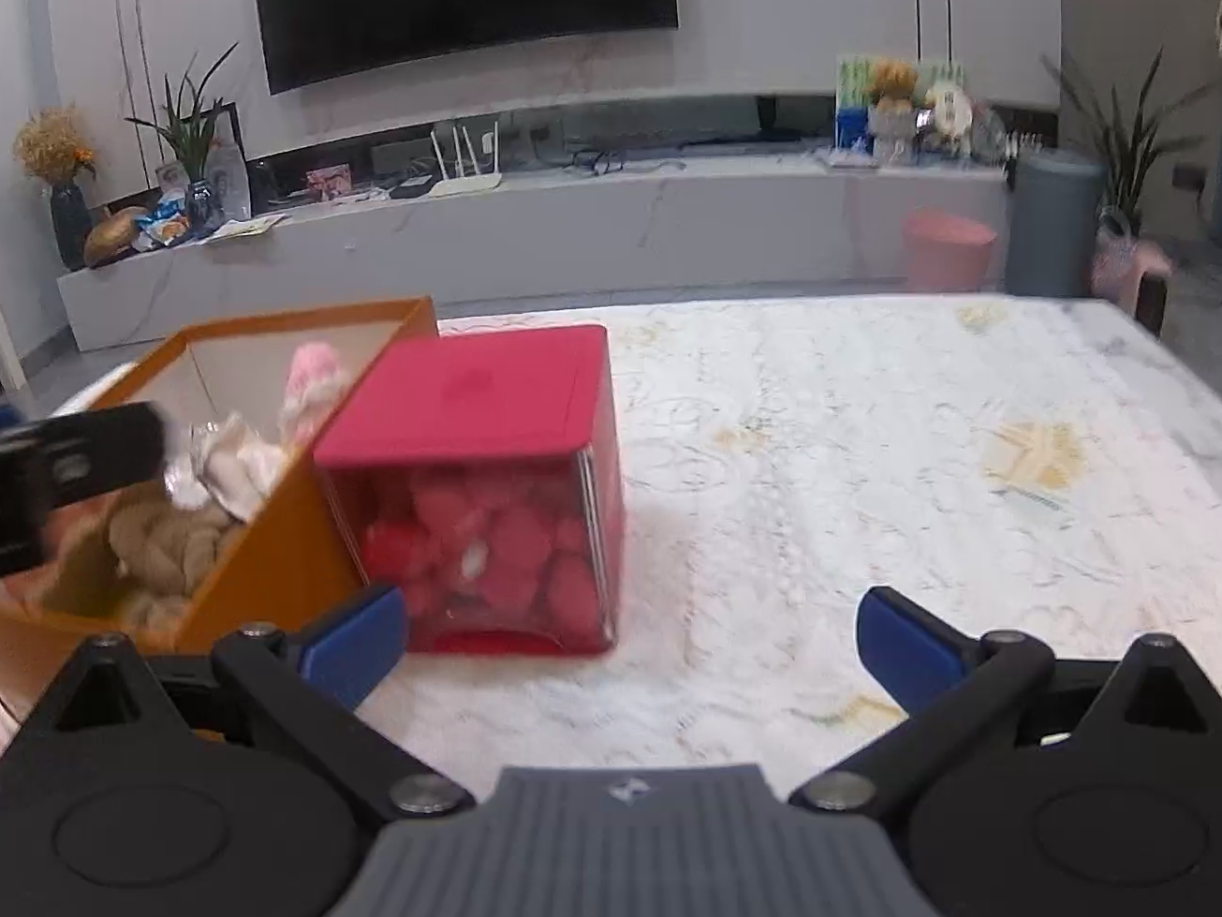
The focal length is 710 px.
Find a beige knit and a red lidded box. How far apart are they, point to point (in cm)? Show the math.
Beige knit: pixel (164, 542), depth ≈ 27.4 cm
Red lidded box: pixel (482, 439), depth ≈ 27.4 cm
Offset in the image plane ≈ 16.8 cm
Depth offset = 27.4 − 27.4 = 0.0 cm
Distance = √(offset in the image plane² + depth offset²) = √(16.8² + 0.0²) = 16.8 cm
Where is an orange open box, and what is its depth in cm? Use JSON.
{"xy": [272, 570], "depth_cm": 23.2}
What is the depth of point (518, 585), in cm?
29.6
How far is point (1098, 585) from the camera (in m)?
0.32
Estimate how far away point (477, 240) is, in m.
1.74
